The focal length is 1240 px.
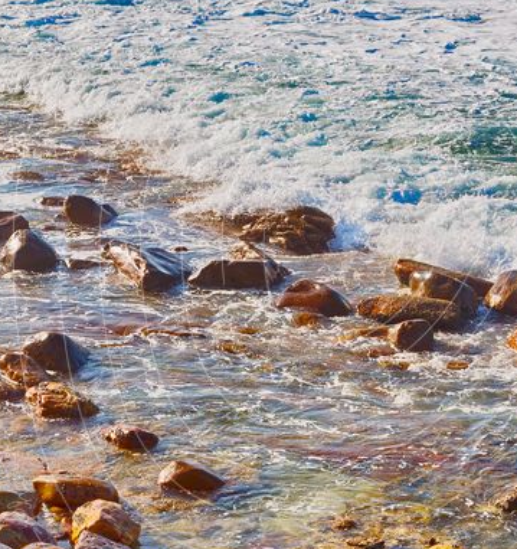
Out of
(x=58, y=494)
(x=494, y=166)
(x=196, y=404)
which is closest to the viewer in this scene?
(x=58, y=494)

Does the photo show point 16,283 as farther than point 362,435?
Yes

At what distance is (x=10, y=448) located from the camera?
6879mm

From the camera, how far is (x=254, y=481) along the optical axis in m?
6.46

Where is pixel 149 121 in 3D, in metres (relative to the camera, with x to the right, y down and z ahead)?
(-1.20, -1.69, 13.83)

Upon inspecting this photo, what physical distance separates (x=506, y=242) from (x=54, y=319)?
3.55 metres

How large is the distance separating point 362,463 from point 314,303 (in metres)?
2.23

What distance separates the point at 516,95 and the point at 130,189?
15.5ft

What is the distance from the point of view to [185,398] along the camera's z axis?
745 cm

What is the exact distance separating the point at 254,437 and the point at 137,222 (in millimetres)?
4266

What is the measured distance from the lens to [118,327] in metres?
8.54

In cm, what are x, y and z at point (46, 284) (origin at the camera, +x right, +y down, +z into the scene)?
(-159, 8, 948)

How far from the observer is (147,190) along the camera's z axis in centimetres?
1187

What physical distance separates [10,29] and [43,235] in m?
9.08

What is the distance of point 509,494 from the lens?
20.2 ft

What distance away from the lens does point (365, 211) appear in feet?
34.9

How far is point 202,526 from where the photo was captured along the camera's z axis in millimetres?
6031

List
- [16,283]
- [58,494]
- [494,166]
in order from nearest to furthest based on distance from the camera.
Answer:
1. [58,494]
2. [16,283]
3. [494,166]

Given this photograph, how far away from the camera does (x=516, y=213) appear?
33.7ft

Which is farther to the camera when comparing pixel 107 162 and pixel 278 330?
pixel 107 162

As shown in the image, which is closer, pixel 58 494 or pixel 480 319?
pixel 58 494

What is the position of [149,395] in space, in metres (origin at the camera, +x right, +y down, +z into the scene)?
(-0.65, 0.73, 7.50)

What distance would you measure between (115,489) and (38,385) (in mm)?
1436
